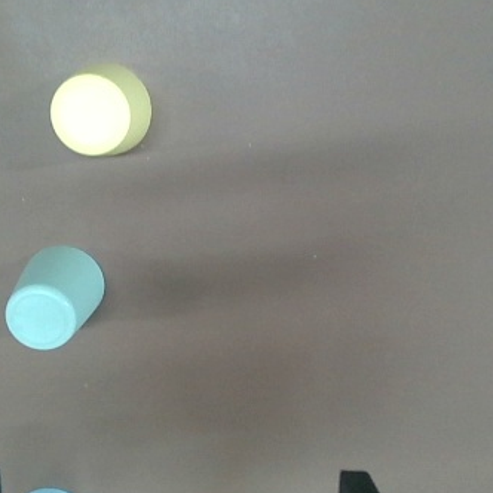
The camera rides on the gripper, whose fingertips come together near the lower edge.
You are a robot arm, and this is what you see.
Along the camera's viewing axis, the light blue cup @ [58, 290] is 45 cm out.
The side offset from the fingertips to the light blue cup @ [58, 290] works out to 11 cm to the left.
